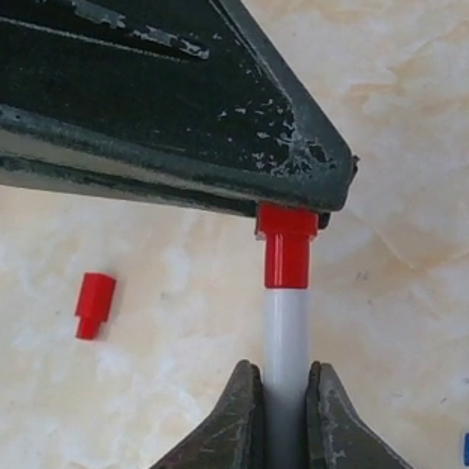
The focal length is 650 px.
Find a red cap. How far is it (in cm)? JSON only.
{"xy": [99, 283], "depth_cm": 32.9}
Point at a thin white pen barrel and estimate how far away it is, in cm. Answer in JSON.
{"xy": [284, 369], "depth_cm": 12.5}
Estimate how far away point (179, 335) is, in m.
0.317
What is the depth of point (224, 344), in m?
0.309
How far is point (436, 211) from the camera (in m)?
0.296
